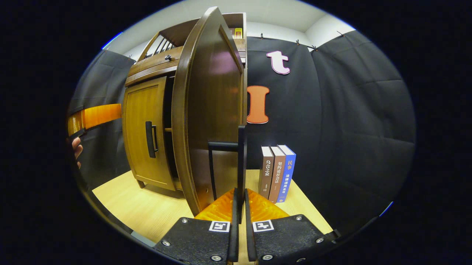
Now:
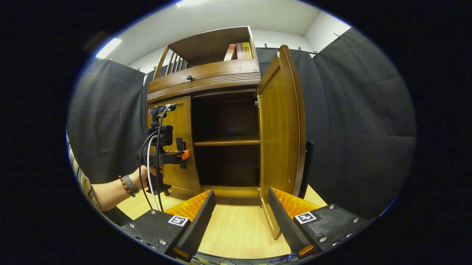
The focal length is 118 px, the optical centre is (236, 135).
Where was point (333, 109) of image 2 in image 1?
[327, 105]
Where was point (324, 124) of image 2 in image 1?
[316, 120]
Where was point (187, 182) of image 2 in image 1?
[158, 173]
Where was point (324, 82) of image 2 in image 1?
[320, 77]
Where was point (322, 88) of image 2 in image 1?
[317, 82]
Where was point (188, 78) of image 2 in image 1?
[166, 58]
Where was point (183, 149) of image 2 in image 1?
[152, 135]
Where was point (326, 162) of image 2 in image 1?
[315, 161]
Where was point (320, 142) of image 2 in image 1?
[310, 138]
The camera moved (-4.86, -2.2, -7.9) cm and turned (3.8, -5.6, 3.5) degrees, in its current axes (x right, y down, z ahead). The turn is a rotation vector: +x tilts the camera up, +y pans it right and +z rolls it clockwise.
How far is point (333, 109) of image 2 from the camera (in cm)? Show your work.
Same point in image 1: (327, 105)
Lens distortion: too large to triangulate
Estimated depth ≈ 77.6 cm
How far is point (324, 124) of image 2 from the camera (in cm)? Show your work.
Same point in image 1: (316, 120)
Lens distortion: too large to triangulate
Estimated depth ≈ 83.8 cm
